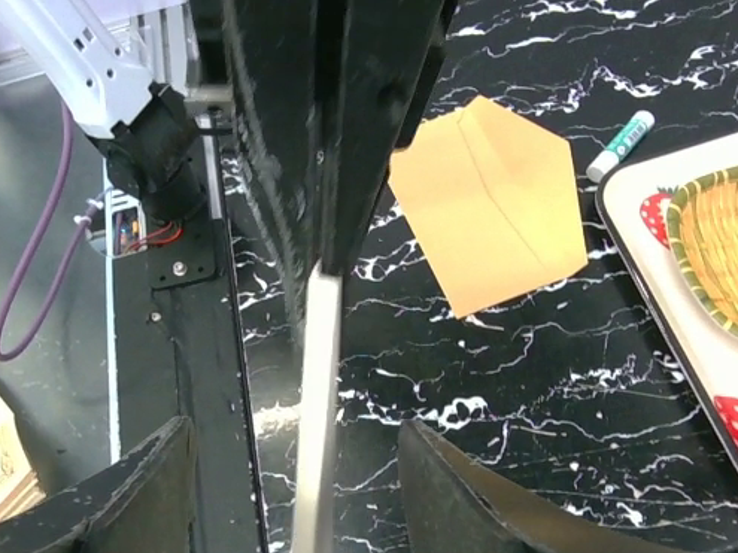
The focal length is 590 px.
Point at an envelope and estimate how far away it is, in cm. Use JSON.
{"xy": [483, 181], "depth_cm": 57.3}
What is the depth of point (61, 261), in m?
0.622
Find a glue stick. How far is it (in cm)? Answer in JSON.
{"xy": [629, 136], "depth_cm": 54.7}
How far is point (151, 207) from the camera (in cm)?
58.1
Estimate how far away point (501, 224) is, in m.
0.553
